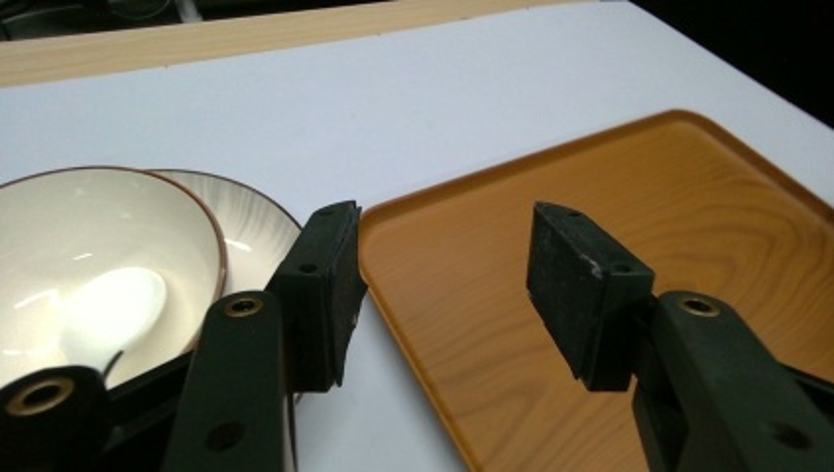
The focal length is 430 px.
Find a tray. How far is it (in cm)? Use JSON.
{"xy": [718, 221], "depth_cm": 33.5}
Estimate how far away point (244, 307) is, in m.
0.075
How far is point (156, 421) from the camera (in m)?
0.063
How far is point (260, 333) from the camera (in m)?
0.067
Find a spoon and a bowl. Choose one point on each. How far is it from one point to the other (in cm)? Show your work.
Spoon: at (115, 307), depth: about 20.9 cm
Bowl: at (93, 221), depth: about 19.3 cm
Gap in the image plane: about 4.2 cm
Depth gap = 20.9 - 19.3 = 1.6 cm
Total distance = sqrt(gap in the image plane^2 + depth gap^2) = sqrt(4.2^2 + 1.6^2) = 4.5 cm
